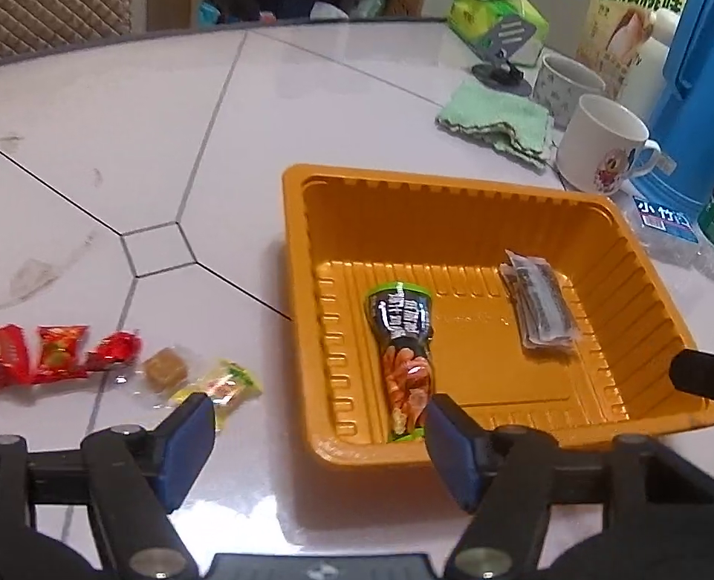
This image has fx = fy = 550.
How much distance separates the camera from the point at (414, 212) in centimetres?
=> 39.6 cm
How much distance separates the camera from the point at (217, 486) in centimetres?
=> 28.0 cm
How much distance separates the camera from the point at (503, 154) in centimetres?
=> 56.8 cm
